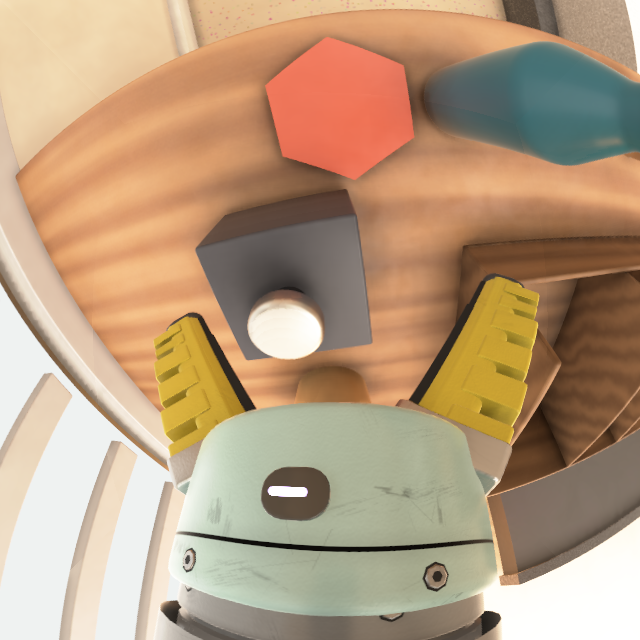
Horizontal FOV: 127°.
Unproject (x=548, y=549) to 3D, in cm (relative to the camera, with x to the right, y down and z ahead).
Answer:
(107.8, 108.2, 74.3)

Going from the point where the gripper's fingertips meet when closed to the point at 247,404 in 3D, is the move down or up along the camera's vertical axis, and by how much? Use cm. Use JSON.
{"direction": "down", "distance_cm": 2.2}

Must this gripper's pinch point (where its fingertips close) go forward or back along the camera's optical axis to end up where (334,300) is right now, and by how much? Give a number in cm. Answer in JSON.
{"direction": "forward", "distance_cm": 5.0}

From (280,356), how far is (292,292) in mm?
37

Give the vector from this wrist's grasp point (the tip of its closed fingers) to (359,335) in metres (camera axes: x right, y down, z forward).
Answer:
(0.017, 0.009, 0.067)

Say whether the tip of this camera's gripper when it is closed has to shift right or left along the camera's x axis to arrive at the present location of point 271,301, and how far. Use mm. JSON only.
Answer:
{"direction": "left", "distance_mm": 31}

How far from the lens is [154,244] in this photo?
205mm

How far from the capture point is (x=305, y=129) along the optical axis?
145 millimetres

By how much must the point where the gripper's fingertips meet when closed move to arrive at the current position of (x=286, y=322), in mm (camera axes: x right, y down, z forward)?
(-25, 0, 22)

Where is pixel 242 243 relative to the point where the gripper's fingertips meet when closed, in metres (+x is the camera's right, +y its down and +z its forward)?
(-0.049, -0.041, 0.027)

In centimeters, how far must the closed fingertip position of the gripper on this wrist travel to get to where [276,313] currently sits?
3.4

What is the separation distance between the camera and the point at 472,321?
0.260ft

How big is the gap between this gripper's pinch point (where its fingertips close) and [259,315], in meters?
0.042

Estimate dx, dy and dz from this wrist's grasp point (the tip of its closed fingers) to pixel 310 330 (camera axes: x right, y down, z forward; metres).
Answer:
(-0.013, 0.004, 0.025)

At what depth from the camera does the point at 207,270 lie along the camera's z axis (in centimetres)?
15.5

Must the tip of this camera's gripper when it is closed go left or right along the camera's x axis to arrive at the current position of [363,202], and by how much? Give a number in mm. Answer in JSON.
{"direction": "right", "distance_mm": 22}

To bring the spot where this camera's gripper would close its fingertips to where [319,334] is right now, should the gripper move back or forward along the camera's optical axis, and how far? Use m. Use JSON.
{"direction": "forward", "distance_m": 0.027}

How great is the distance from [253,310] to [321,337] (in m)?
0.037

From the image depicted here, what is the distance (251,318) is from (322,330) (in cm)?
3.6

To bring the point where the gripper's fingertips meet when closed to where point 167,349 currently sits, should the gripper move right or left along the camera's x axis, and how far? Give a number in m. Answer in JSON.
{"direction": "left", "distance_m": 0.065}
